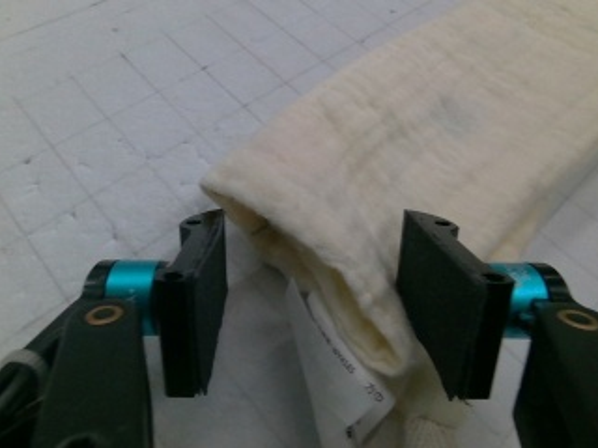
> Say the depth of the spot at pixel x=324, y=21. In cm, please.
about 17.0 cm
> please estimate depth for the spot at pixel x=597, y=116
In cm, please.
about 13.7 cm
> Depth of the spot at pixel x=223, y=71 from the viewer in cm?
about 14.9 cm
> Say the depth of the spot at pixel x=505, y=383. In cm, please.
about 10.1 cm
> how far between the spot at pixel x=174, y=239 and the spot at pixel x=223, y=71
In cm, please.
about 7.1 cm
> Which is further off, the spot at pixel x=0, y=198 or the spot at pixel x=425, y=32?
the spot at pixel x=425, y=32
